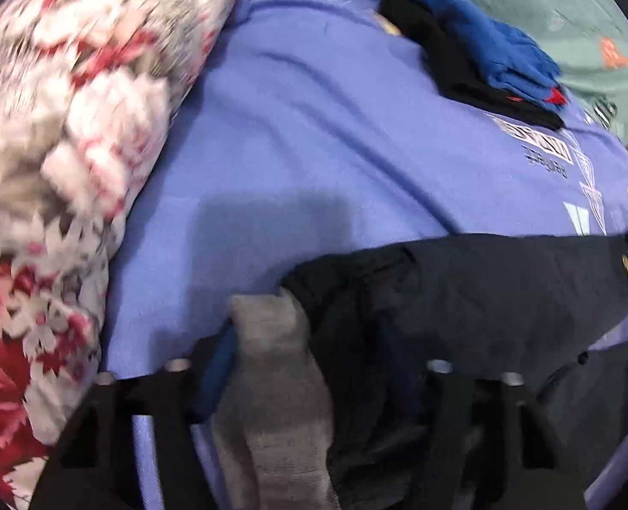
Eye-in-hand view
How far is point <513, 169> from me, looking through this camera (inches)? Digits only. 6.6
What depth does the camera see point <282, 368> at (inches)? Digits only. 4.1
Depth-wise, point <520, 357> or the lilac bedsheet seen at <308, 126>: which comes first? point <520, 357>
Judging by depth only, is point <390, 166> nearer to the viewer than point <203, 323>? No
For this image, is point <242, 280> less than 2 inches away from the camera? No
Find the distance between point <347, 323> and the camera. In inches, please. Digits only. 4.5
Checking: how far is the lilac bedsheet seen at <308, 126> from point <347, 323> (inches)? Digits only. 5.0
